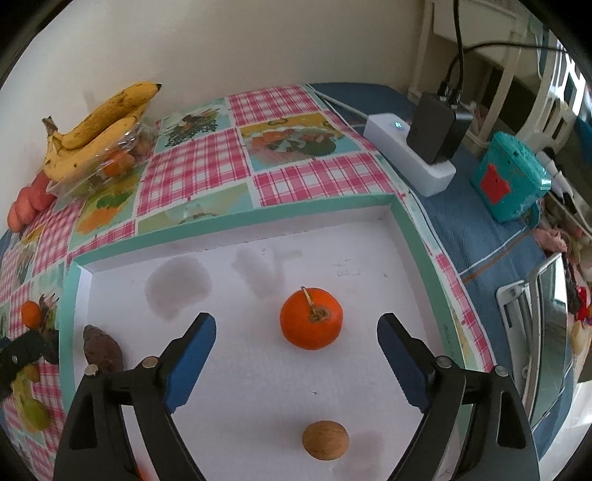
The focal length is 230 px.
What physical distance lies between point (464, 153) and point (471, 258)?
7.72 inches

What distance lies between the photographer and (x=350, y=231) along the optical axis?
0.561 ft

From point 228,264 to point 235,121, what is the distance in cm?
22.0

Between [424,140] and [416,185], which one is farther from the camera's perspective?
[416,185]

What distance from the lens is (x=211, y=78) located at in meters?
0.274

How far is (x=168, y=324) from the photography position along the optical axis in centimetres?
13.9

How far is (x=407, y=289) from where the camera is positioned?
0.149 m

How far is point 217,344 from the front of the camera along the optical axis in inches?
5.27

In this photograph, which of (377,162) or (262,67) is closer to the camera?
(377,162)

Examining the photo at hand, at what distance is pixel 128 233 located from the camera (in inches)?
6.85

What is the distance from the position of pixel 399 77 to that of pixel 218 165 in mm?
441

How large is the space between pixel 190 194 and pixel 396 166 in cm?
20.8

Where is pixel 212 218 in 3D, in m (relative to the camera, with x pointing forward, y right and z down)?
(0.146, -0.056, -0.024)

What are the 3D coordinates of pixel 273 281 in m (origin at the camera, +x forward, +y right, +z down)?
(0.154, -0.015, 0.018)

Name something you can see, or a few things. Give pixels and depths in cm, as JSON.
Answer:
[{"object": "orange mandarin", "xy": [311, 319], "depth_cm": 11.2}, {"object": "tray", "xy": [407, 222], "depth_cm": 14.6}, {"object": "power strip", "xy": [411, 154], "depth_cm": 18.7}, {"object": "small brown nut", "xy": [326, 440], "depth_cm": 8.8}]

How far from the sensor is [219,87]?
0.293 metres

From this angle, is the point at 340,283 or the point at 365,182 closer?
the point at 340,283

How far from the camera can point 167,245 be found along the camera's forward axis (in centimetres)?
15.5
